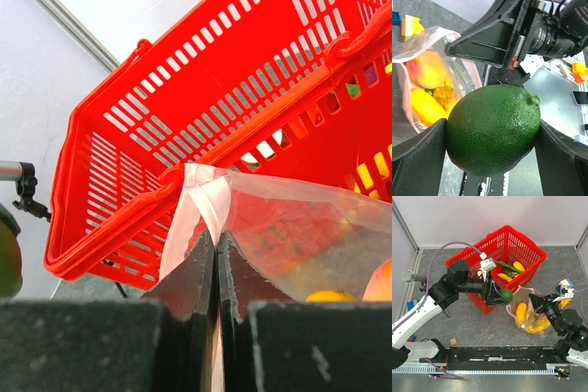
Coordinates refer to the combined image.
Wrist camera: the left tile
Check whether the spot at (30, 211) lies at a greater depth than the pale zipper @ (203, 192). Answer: yes
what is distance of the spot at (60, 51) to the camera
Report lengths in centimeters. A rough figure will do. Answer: The camera is 89 cm from the spot at (60, 51).
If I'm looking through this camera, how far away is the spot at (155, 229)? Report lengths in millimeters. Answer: It's roughly 294 mm from the lens.
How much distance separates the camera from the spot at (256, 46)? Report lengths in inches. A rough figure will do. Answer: About 20 in from the camera.
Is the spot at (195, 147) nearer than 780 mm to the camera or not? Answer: yes
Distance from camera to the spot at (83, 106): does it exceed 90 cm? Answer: no
